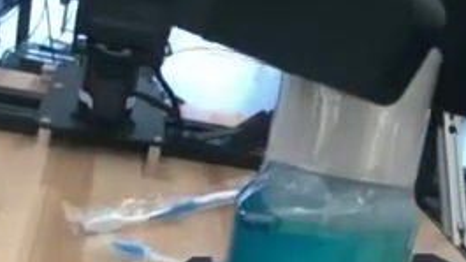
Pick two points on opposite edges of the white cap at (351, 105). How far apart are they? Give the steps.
Actual size: about 2.2 cm
Opposite edges: (281, 90), (425, 121)
Apparent size = sqrt((425 - 281)^2 + (121 - 90)^2) = 147 px
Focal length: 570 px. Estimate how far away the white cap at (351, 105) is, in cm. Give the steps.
Depth = focal length * actual size / apparent size = 570 * 2.2 / 147 = 8.5 cm
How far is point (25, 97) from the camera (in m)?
0.59
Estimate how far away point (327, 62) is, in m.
0.07
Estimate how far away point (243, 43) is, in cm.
7.8
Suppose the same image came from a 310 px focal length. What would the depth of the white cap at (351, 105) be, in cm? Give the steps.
Depth = focal length * actual size / apparent size = 310 * 2.2 / 147 = 4.6 cm
